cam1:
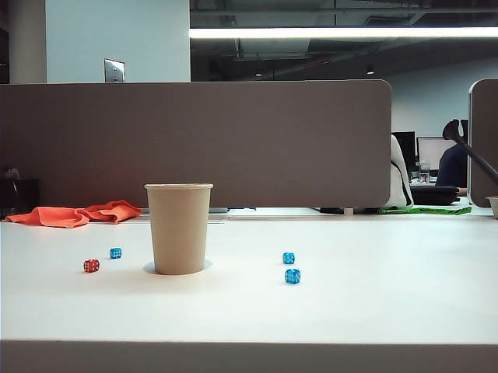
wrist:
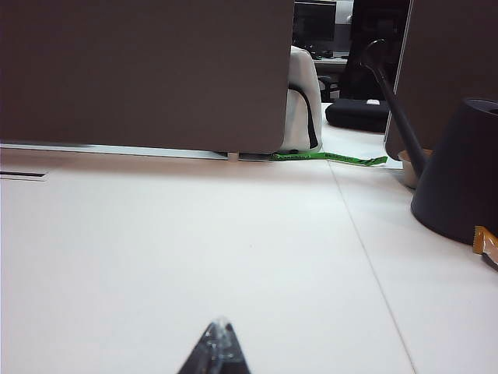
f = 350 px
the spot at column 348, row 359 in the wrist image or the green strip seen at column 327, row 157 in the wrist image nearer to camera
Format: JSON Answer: {"answer": "spot at column 348, row 359 in the wrist image"}
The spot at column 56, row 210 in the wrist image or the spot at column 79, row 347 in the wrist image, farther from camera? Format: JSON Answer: {"answer": "spot at column 56, row 210 in the wrist image"}
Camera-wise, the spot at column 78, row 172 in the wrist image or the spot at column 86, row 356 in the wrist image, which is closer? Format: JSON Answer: {"answer": "spot at column 86, row 356 in the wrist image"}
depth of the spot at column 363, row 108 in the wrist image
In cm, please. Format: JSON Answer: {"answer_cm": 103.2}
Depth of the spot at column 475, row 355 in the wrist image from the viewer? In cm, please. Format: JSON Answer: {"answer_cm": 30.4}
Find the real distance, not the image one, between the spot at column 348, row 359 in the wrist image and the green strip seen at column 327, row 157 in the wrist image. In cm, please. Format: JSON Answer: {"answer_cm": 52.4}
